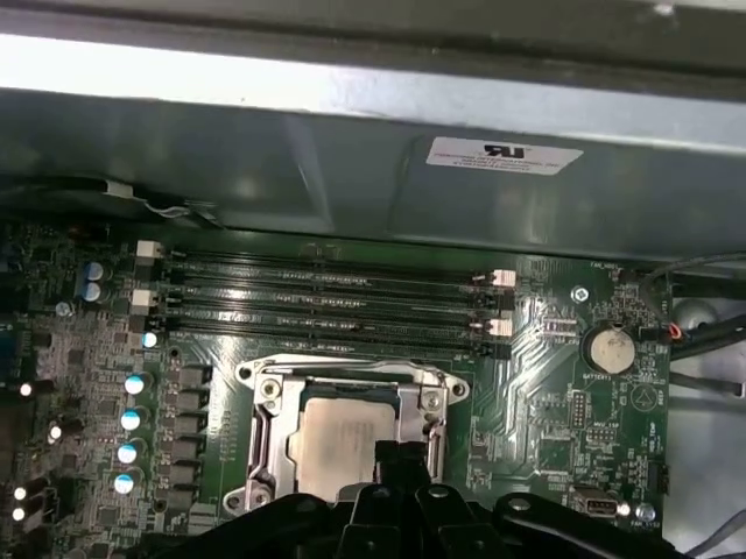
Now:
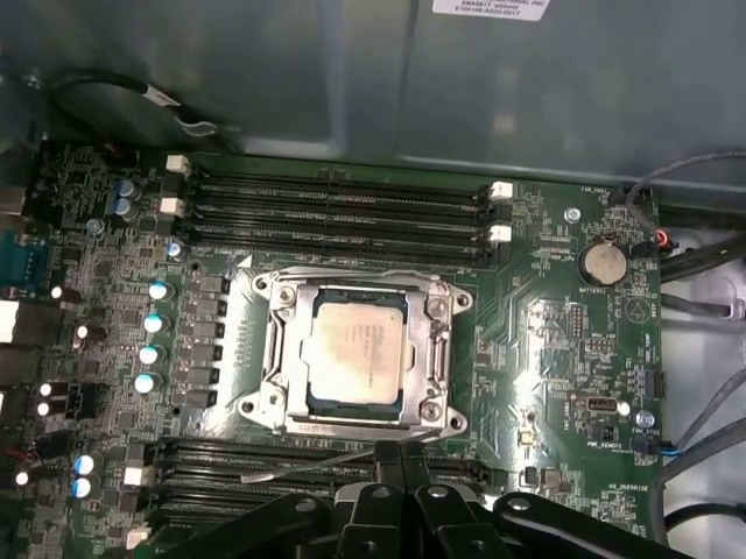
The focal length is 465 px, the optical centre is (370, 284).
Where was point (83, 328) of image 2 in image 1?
[57, 427]
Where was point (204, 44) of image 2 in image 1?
[164, 163]
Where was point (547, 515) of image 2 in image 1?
on the gripper
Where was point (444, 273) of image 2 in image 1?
[440, 359]
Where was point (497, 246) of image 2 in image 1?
[496, 338]
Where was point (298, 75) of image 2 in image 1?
[275, 185]
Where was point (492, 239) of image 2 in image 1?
[492, 332]
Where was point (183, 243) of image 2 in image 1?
[160, 331]
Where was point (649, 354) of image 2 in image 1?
[654, 444]
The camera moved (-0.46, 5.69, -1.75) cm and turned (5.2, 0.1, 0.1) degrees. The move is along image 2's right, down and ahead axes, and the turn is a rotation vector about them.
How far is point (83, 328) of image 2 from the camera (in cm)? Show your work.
Match in image 1: (57, 427)
Lens distortion: small
Without the rotation = (57, 427) rotated by (-5.2, -0.1, -0.1) degrees = (46, 475)
Disparity in y = 475 − 328 = 147 px
Pixels from centre = 475 − 284 = 191 px
Depth = (focal length × move down − pixels from centre × move ahead) / disparity = (465 × 5.69 − 191 × (-1.75)) / 147 = (2645.85 − (-334.25)) / 147 = 2980.1 / 147 = 20.3 cm
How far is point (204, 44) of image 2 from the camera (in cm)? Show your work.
Match in image 1: (164, 163)
Lens distortion: small
Without the rotation = (164, 163) rotated by (-5.2, -0.1, -0.1) degrees = (167, 207)
Disparity in y = 207 − 44 = 163 px
Pixels from centre = 207 − 284 = -77 px
Depth = (focal length × move down − pixels from centre × move ahead) / disparity = (465 × 5.69 − (-77) × (-1.75)) / 163 = (2645.85 − 134.75) / 163 = 2511.1 / 163 = 15.4 cm
